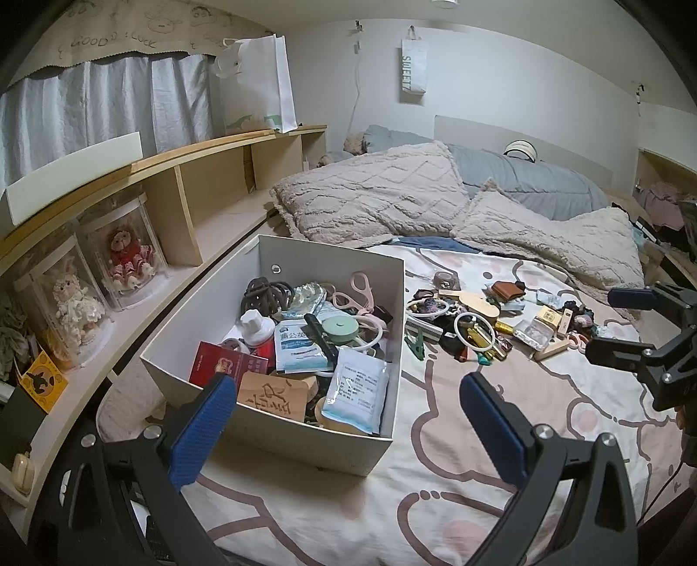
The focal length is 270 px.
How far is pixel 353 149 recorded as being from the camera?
0.98 metres

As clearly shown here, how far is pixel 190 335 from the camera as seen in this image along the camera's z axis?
0.30 meters

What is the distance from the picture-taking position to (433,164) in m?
0.82

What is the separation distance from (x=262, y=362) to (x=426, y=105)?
1.35 m

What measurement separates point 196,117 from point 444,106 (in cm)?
111.1

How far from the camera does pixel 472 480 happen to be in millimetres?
235

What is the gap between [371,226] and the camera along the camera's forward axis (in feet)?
2.27

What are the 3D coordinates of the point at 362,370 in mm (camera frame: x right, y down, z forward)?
(19, 82, 299)

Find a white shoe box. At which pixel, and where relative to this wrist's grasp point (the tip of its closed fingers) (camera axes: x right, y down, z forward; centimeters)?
[305,440], offset (-3.5, 9.0, 8.0)

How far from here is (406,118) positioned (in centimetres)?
109.3

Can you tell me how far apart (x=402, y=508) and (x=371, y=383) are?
15.0 cm

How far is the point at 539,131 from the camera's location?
2.981 feet

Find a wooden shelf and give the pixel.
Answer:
[183, 170]

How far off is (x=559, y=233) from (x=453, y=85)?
891mm

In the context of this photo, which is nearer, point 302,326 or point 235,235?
point 302,326

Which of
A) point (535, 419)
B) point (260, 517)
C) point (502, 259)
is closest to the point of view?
point (260, 517)

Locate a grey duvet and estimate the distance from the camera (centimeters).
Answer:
(532, 179), 82.3 centimeters

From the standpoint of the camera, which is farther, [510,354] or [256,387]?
[510,354]

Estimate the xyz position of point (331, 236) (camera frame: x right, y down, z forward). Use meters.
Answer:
(-0.036, -0.151, 0.639)

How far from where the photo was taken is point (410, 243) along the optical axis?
715mm
